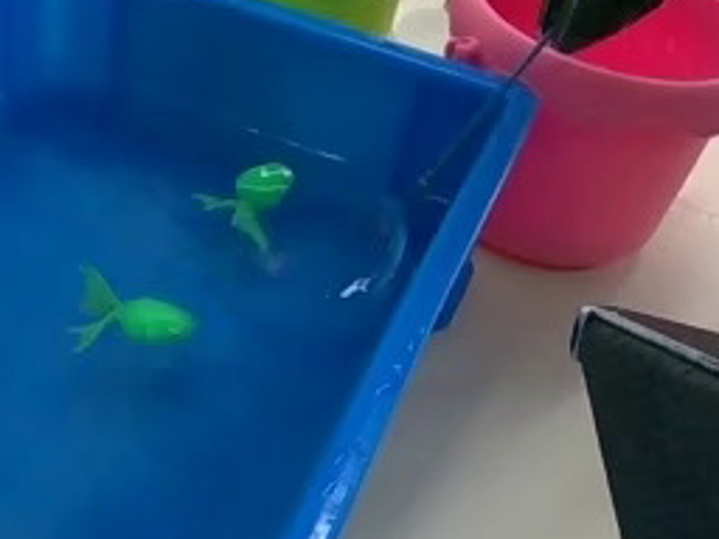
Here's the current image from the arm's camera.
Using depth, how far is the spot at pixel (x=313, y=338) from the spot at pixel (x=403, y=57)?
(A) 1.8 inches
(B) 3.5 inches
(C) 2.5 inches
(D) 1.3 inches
B
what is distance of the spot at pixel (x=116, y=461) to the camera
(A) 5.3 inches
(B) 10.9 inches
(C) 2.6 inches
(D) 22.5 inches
B
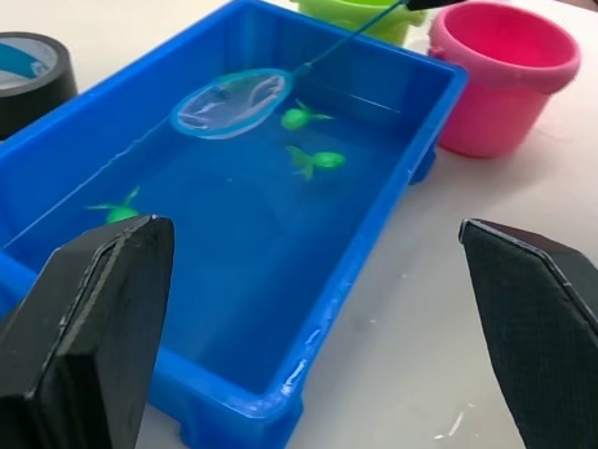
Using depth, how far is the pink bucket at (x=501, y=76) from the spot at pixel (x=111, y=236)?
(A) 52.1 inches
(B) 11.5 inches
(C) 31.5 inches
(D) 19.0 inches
B
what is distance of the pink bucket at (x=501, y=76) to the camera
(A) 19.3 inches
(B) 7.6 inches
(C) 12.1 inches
C
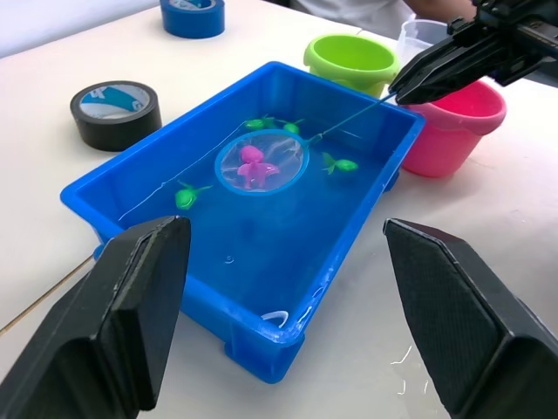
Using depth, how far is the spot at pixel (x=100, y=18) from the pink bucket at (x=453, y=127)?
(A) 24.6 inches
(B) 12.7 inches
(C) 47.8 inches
A
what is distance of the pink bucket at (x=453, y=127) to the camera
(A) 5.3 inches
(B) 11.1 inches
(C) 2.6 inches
B
